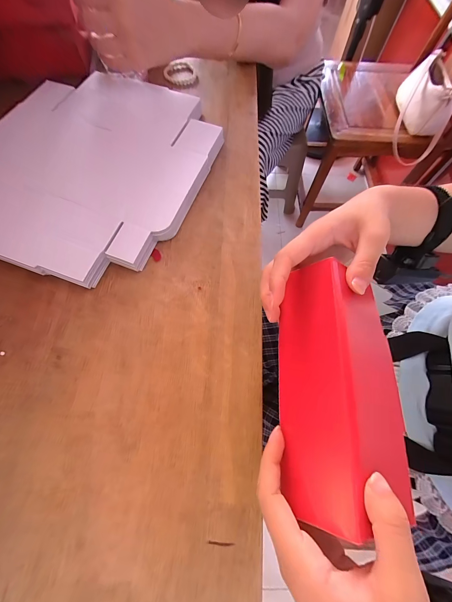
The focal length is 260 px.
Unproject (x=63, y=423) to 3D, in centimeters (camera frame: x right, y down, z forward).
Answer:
(-13.8, 10.4, 22.2)

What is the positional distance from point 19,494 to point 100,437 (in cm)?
6.8

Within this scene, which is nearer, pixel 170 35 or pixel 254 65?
pixel 170 35

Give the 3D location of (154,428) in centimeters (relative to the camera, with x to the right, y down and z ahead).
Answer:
(-6.1, 10.9, 22.3)

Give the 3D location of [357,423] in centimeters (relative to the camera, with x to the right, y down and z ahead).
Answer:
(9.1, 8.5, 18.1)

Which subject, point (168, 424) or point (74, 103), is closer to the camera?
point (168, 424)

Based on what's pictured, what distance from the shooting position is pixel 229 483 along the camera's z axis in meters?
0.208

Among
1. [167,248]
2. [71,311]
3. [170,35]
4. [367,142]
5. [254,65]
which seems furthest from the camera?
[367,142]

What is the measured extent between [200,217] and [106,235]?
0.105 metres

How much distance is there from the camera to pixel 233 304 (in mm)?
268

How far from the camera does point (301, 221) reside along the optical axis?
1200 millimetres

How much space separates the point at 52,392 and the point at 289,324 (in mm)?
216

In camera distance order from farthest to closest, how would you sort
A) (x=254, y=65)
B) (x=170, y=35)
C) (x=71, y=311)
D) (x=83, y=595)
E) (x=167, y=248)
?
(x=254, y=65) → (x=170, y=35) → (x=167, y=248) → (x=71, y=311) → (x=83, y=595)

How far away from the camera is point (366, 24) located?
3.533ft

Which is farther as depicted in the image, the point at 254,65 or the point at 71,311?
the point at 254,65

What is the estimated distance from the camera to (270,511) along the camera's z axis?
152 mm

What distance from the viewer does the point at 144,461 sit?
21.3cm

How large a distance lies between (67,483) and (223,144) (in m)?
0.402

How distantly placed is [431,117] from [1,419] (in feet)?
3.876

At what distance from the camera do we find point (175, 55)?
0.356 metres

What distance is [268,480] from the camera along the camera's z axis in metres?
0.162

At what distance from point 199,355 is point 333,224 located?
16.1cm

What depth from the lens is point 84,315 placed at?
25.8 cm
